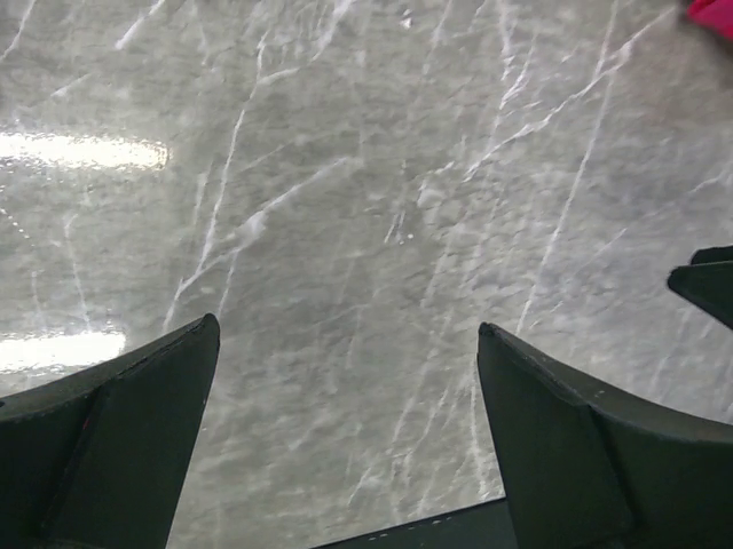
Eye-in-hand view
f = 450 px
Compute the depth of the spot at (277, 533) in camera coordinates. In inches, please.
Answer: 13.7in
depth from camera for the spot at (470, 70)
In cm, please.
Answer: 35.5cm
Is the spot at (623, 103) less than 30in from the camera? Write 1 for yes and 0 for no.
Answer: 1
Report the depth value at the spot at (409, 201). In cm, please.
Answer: 35.1cm
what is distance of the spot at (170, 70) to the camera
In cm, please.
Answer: 27.5cm
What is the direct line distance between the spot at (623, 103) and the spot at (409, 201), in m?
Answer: 0.249m
